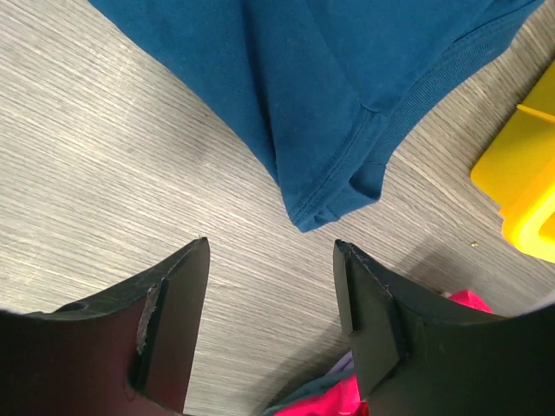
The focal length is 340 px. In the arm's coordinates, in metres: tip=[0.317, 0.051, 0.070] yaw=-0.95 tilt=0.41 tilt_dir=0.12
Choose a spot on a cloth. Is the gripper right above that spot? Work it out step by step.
Cloth: pixel (323, 84)
Spot straight below the gripper: (254, 191)
Gap right in the image: about 0.031 m
Gap up in the image: about 0.061 m
Image right, in the arm's axes = (cos(yaw), sin(yaw)) = (cos(-0.95), sin(-0.95)) = (0.582, -0.813)
Image up, in the arm's axes = (-sin(yaw), cos(yaw)) = (0.813, 0.582)
Move = gap right * image right + gap up * image up = 0.031 * (0.582, -0.813) + 0.061 * (0.813, 0.582) = (0.068, 0.010) m
Goal = tip + move = (0.317, 0.051) + (0.068, 0.010) = (0.385, 0.061) m
Distance to move = sqrt(0.068^2 + 0.010^2) = 0.069 m
Lined up (within 0.02 m)? 0.069 >= 0.02, so no
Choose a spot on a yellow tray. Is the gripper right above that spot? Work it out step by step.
Yellow tray: pixel (513, 172)
Spot straight below the gripper: (254, 191)
Gap right in the image: about 0.140 m
Gap up in the image: about 0.015 m
Image right, in the arm's axes = (cos(yaw), sin(yaw)) = (cos(-0.95), sin(-0.95)) = (0.582, -0.813)
Image up, in the arm's axes = (-sin(yaw), cos(yaw)) = (0.813, 0.582)
Move = gap right * image right + gap up * image up = 0.140 * (0.582, -0.813) + 0.015 * (0.813, 0.582) = (0.094, -0.105) m
Goal = tip + move = (0.317, 0.051) + (0.094, -0.105) = (0.411, -0.054) m
Distance to move = sqrt(0.094^2 + (-0.105)^2) = 0.141 m
Lined up (within 0.02 m)? 0.141 >= 0.02, so no
